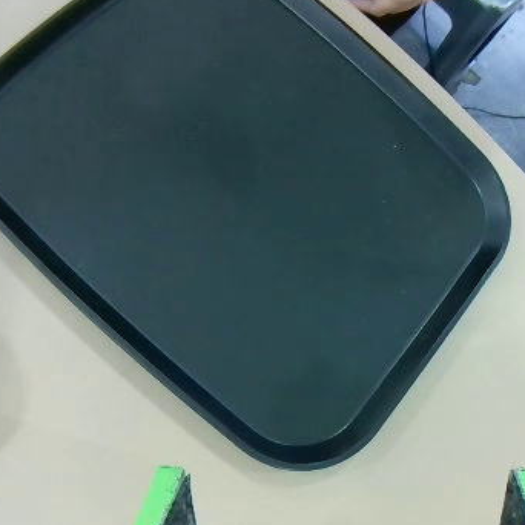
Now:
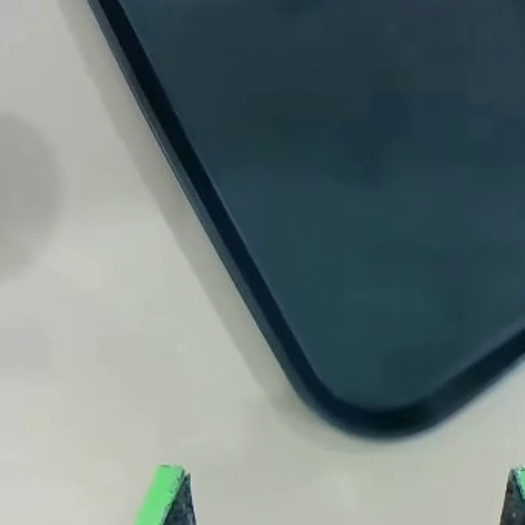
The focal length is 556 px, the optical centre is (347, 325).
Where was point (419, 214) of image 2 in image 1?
[292, 284]
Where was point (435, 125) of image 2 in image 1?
[280, 210]
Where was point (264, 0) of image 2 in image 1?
[116, 167]
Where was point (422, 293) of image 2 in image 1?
[318, 344]
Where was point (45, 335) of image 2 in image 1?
[47, 474]
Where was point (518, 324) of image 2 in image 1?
[409, 337]
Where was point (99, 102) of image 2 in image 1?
[25, 290]
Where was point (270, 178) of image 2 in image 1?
[168, 302]
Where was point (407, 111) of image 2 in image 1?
[254, 208]
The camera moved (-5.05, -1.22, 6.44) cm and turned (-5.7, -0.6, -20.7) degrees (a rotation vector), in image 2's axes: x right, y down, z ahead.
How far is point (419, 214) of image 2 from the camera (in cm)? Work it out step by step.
Same point in image 1: (292, 284)
Lens distortion: small
With the camera's turn undone = (292, 284) rotated by (5.7, 0.6, 20.7) degrees = (325, 213)
Shift in x = 325 − 419 = -94 px
Pixels from centre = 325 − 347 = -22 px
Depth = (focal length × move right − pixels from centre × move ahead) / shift = (556 × (-5.05) − (-22) × 6.44) / (-94) = (-2807.8 − (-141.68)) / (-94) = -2666.12 / (-94) = 28.4 cm
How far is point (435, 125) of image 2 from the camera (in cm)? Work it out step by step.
Same point in image 1: (280, 210)
Lens distortion: too large to triangulate
Depth by eye ≈ 27.6 cm
